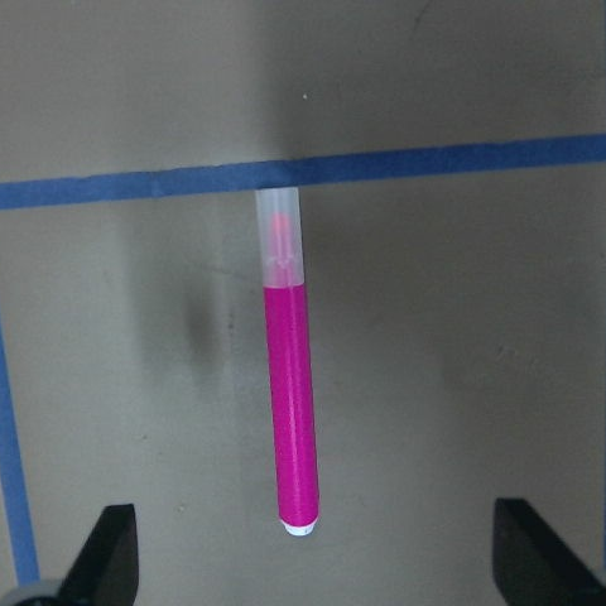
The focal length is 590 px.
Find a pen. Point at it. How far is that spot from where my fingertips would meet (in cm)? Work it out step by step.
Where the fingertips would meet: at (311, 515), depth: about 16.0 cm
Pen: at (278, 205), depth: about 21.2 cm
Ahead = object depth - fingertip depth = 21.2 - 16.0 = 5.2 cm
Right of the fingertips: about -0.8 cm
Down from the fingertips: about -9.4 cm
Total distance = sqrt(ahead^2 + right^2 + down^2) = sqrt(5.2^2 + (-0.8)^2 + (-9.4)^2) = 10.8 cm
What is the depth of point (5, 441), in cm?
23.6
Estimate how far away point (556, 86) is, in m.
0.206
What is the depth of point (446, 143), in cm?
21.0
